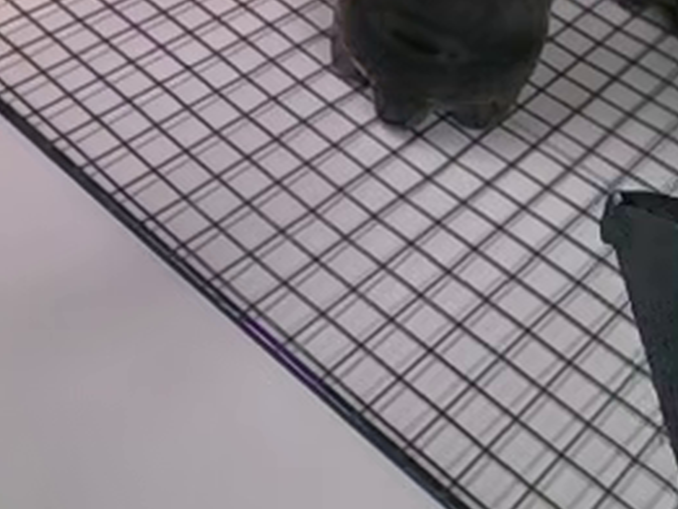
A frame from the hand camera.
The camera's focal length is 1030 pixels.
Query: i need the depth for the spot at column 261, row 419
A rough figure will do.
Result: That's 25cm.
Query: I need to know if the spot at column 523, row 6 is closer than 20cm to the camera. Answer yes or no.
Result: No.
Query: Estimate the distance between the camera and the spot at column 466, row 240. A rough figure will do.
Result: Maybe 30cm.
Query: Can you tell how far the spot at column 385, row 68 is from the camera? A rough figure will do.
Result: Roughly 30cm from the viewpoint.
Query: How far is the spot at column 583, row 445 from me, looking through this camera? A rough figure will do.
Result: Roughly 26cm from the viewpoint.
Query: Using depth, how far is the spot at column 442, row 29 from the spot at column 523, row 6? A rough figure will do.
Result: Roughly 2cm in a straight line.
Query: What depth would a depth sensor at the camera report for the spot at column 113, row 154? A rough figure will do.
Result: 29cm from the camera.
